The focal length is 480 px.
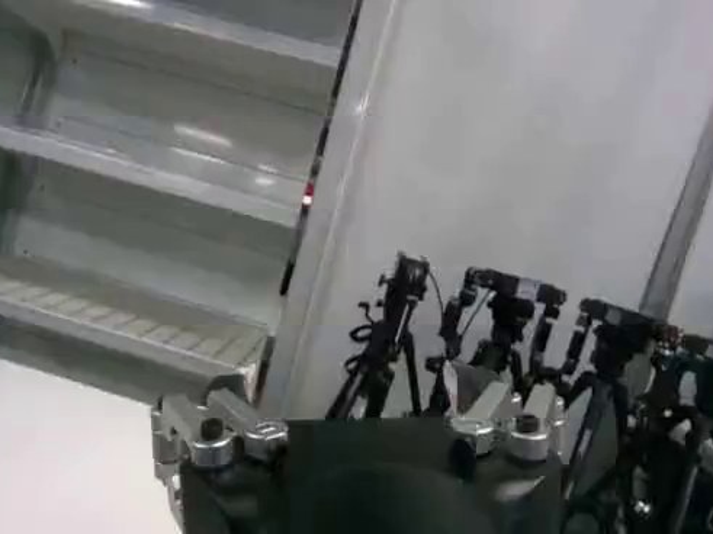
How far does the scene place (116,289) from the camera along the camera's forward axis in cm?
136.5

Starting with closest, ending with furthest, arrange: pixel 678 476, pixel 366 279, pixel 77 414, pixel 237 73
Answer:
1. pixel 77 414
2. pixel 678 476
3. pixel 237 73
4. pixel 366 279

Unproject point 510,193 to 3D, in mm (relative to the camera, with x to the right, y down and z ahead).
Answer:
(488, -232, 1549)

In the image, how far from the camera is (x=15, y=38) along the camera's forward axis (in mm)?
1259

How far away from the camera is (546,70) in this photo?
1.51 m

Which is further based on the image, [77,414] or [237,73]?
[237,73]

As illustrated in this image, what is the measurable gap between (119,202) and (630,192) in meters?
1.58

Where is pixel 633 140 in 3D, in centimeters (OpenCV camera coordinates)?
(86.8, -39.7, 153.1)

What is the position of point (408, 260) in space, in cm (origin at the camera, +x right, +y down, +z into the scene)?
(11.5, -1.4, 108.3)

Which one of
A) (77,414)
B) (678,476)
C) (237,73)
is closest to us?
(77,414)

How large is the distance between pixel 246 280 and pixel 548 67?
113.5 centimetres

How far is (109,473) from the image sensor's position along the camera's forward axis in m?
0.49

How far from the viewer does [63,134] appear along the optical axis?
1.41m

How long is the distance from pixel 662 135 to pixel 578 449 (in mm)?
1030

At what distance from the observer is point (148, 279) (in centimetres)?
140.7

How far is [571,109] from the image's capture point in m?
1.52

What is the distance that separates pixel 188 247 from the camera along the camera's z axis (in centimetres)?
139.4

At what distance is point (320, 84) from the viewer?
3.896 feet

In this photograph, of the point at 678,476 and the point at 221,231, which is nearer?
the point at 678,476

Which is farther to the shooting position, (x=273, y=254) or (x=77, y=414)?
(x=273, y=254)

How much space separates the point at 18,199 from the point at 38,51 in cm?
42.9

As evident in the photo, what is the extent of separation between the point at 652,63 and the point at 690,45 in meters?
0.12

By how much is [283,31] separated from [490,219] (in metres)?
0.84
